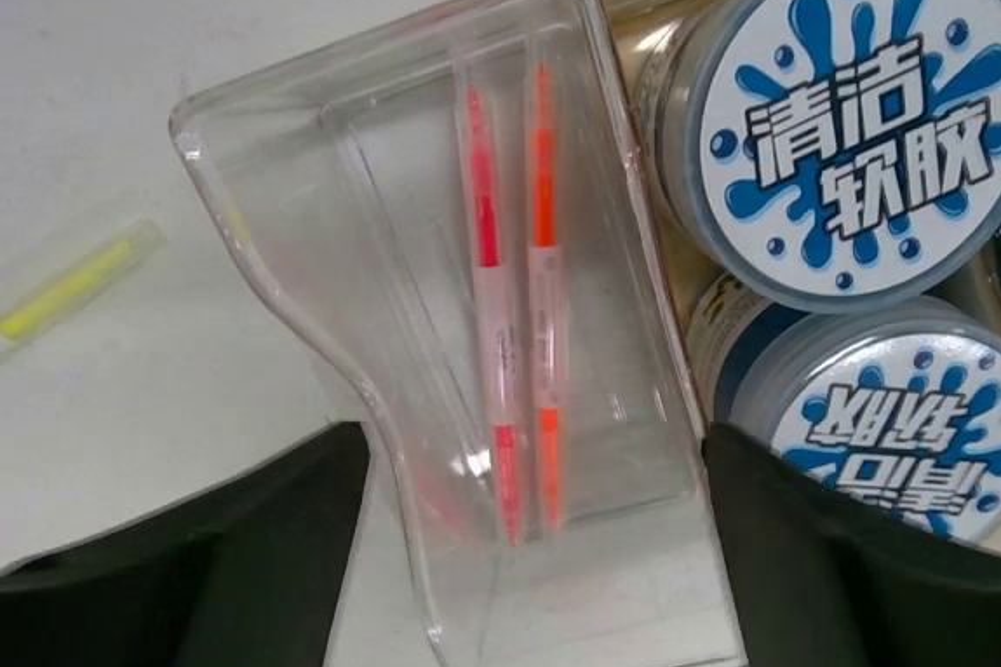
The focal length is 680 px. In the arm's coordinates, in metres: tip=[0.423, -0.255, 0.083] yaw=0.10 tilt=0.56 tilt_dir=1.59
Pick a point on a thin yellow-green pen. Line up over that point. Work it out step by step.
Thin yellow-green pen: pixel (70, 288)
Spot straight below the gripper: (532, 350)
Gap right in the picture: about -0.134 m
Gap up in the picture: about 0.021 m
Picture right, in the arm's axes = (cos(yaw), sin(yaw)) = (cos(0.10), sin(0.10)) = (0.995, 0.100)
Picture up, in the arm's axes = (-sin(yaw), cos(yaw)) = (-0.100, 0.995)
Move = gap right * picture right + gap up * picture up = -0.134 * (0.995, 0.100) + 0.021 * (-0.100, 0.995) = (-0.135, 0.007) m
New position = tip + move = (0.423, -0.255) + (-0.135, 0.007) = (0.288, -0.248) m
Distance to move = sqrt((-0.135)^2 + 0.007^2) = 0.135 m
Lined up before moving (within 0.02 m)? 0.135 >= 0.02, so no
